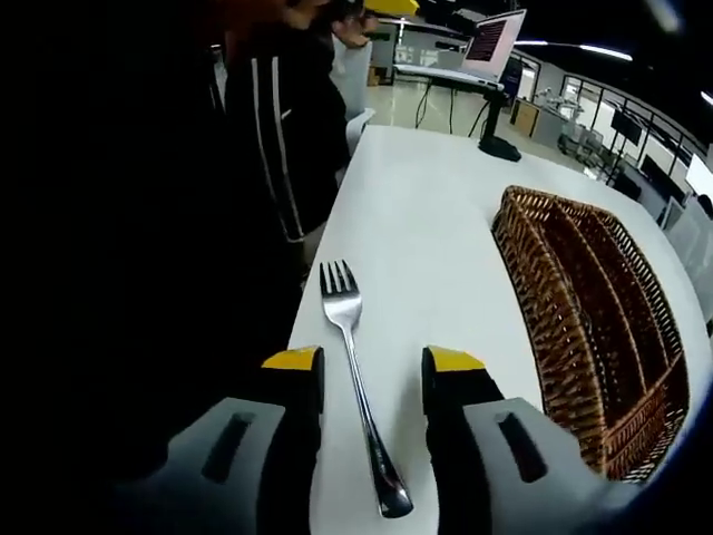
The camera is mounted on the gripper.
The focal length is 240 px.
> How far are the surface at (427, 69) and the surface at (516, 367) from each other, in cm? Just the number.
58.2
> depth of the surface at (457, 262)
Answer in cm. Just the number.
20.4
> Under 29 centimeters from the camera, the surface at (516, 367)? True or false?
true
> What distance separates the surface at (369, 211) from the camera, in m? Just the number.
0.254
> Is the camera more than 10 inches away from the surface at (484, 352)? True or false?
false
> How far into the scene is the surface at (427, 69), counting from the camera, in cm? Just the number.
42.1
